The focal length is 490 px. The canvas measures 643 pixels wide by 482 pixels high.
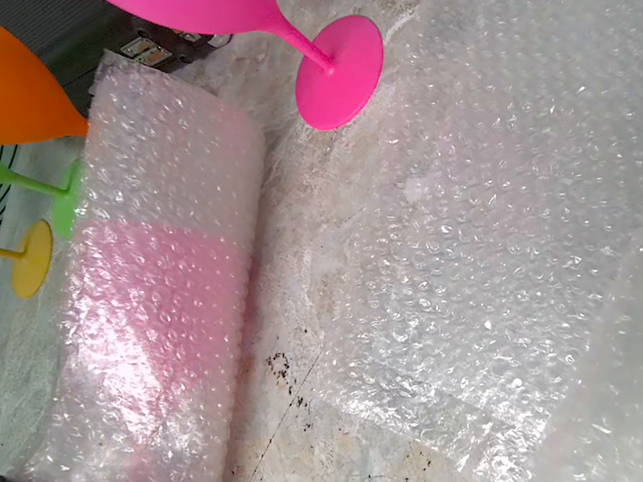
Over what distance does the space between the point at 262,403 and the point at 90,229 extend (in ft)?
0.434

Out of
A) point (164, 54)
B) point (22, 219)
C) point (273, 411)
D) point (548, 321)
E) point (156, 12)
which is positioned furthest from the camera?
point (22, 219)

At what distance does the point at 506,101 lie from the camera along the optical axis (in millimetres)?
245

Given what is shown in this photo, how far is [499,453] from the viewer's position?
0.204m

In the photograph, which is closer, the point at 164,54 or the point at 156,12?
the point at 156,12

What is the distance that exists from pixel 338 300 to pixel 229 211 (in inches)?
3.74

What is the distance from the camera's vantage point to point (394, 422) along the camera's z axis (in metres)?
0.246

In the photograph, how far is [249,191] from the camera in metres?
0.351

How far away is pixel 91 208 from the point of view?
1.061 ft

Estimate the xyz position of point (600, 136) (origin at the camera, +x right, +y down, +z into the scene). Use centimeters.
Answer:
(12.9, -4.7, 20.6)

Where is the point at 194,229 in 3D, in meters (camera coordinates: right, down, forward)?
(-0.071, -0.005, 0.330)

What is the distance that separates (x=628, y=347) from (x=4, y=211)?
0.735m

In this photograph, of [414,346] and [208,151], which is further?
[208,151]

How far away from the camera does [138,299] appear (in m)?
0.316

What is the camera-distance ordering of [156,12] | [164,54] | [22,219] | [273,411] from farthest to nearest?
[22,219] > [164,54] > [273,411] > [156,12]

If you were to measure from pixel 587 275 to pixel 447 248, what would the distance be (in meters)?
0.075

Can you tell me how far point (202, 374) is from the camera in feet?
1.049

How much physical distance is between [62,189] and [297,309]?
341 millimetres

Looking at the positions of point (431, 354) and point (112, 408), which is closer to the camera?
point (431, 354)

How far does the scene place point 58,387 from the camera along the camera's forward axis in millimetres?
322

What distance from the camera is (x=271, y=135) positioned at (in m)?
0.372

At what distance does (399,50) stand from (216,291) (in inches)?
7.02

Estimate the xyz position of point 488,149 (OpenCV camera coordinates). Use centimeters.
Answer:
(8.7, -4.5, 24.6)
